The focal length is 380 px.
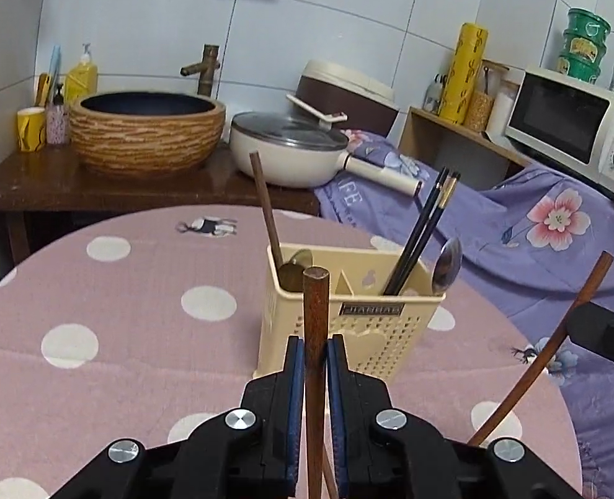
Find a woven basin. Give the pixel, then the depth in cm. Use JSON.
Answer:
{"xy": [148, 132], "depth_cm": 67.0}

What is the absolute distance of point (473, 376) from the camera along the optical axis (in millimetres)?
437

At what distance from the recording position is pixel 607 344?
112 mm

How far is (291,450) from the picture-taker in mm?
72

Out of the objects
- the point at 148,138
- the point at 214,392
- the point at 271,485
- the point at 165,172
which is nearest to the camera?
the point at 271,485

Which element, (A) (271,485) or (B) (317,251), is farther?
(B) (317,251)

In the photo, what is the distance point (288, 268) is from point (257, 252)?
12.46 inches

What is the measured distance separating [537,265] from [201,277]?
686 millimetres

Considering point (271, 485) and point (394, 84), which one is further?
point (394, 84)

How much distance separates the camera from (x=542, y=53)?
0.931 m

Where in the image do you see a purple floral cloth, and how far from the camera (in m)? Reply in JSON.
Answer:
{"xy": [554, 228], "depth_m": 0.740}

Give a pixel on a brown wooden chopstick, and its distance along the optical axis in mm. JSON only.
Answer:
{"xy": [316, 301], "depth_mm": 113}

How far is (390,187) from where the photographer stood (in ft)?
2.739

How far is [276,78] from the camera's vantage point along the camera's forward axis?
1.109 meters

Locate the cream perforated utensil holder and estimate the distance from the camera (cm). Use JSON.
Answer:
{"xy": [380, 334], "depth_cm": 30.3}

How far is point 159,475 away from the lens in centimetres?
6.7

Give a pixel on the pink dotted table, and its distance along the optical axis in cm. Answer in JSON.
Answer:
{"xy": [120, 327], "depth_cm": 39.6}

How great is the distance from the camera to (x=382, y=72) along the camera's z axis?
1204 mm

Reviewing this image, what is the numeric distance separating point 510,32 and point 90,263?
1.397 m

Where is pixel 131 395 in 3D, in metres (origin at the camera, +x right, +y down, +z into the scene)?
(-0.171, 0.141, 0.323)

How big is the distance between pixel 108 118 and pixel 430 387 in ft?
2.328

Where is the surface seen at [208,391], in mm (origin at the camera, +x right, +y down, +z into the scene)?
(-99, 141, 352)

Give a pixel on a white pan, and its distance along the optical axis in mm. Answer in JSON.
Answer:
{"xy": [291, 147], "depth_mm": 771}
